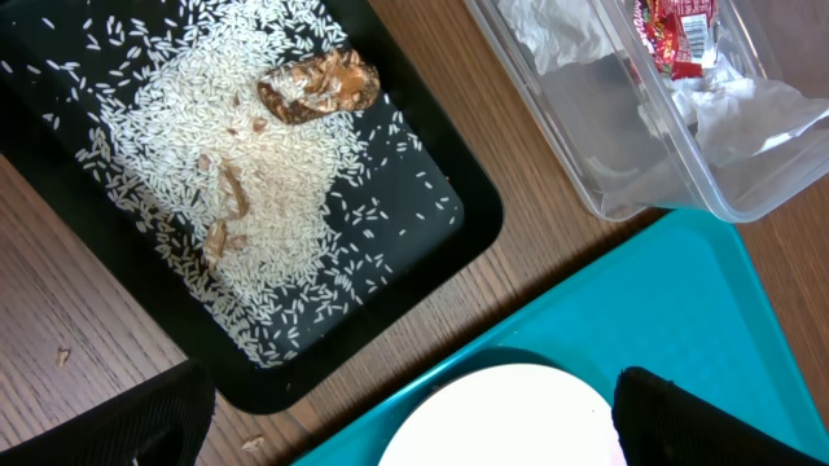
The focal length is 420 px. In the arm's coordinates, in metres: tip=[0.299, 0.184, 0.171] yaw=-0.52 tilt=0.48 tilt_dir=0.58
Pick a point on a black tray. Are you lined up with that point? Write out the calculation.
Black tray: pixel (263, 390)
Where the gripper would land: (351, 278)
Gap right in the picture: about -0.051 m
Gap up in the picture: about -0.062 m
Picture right, in the arm's axes = (cos(yaw), sin(yaw)) = (cos(-0.52), sin(-0.52)) = (0.868, -0.497)
Picture up, in the arm's axes = (-sin(yaw), cos(yaw)) = (0.497, 0.868)
Move = gap right * picture right + gap up * picture up = -0.051 * (0.868, -0.497) + (-0.062) * (0.497, 0.868) = (-0.075, -0.028) m
New position = tip + move = (0.299, 0.184) + (-0.075, -0.028) = (0.224, 0.156) m
Distance to move = sqrt((-0.075)^2 + (-0.028)^2) = 0.080 m
Lined up (within 0.02 m)? 0.080 >= 0.02, so no
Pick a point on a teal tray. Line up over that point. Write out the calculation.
Teal tray: pixel (663, 310)
Where the gripper would land: (351, 278)
Gap right in the picture: about 0.235 m
Gap up in the picture: about -0.029 m
Picture right, in the arm's axes = (cos(yaw), sin(yaw)) = (cos(-0.52), sin(-0.52)) = (0.868, -0.497)
Picture up, in the arm's axes = (-sin(yaw), cos(yaw)) = (0.497, 0.868)
Move = gap right * picture right + gap up * picture up = 0.235 * (0.868, -0.497) + (-0.029) * (0.497, 0.868) = (0.190, -0.142) m
New position = tip + move = (0.299, 0.184) + (0.190, -0.142) = (0.489, 0.042) m
Distance to move = sqrt(0.190^2 + (-0.142)^2) = 0.237 m
Lined up before the move (within 0.02 m)? 0.237 >= 0.02, so no
